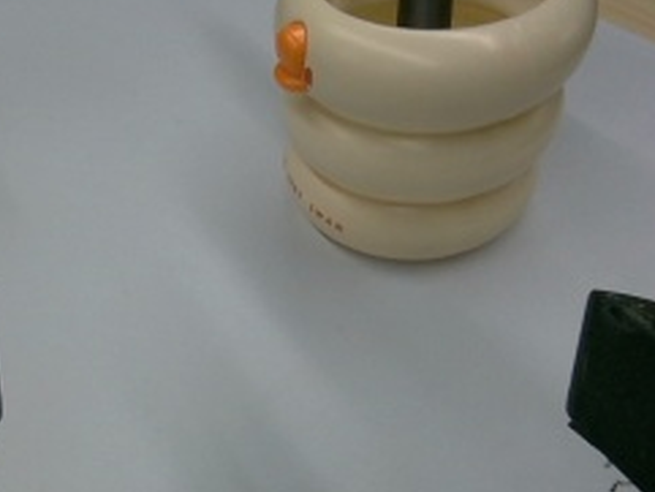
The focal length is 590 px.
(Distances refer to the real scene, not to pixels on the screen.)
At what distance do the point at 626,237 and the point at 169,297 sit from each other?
0.183 meters

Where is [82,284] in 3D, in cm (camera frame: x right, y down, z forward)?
(-10.5, 1.6, 24.0)

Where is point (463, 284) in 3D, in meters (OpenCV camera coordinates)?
(0.051, 0.015, 0.239)

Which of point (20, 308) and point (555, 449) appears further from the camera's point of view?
point (20, 308)

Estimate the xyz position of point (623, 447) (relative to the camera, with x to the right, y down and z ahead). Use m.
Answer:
(0.040, 0.028, 0.087)

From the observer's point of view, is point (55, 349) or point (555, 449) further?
point (55, 349)

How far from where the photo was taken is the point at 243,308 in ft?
0.761

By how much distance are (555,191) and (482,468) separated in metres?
0.130

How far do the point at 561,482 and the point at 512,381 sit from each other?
35 millimetres

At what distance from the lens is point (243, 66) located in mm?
338

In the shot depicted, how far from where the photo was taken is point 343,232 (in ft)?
0.762

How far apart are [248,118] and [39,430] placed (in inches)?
7.25

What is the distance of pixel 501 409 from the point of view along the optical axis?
0.679 ft

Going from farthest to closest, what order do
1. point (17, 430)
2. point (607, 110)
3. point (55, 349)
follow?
1. point (607, 110)
2. point (55, 349)
3. point (17, 430)

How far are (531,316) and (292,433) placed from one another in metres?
0.099

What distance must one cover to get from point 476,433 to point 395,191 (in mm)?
85

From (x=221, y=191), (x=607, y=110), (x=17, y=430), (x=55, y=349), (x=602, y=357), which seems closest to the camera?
(x=602, y=357)

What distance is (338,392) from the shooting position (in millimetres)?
210

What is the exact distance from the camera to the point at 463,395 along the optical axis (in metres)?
0.210

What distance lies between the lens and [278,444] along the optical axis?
0.647 ft

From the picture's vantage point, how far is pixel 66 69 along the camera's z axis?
13.50 inches

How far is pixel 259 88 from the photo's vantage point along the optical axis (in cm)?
32.5
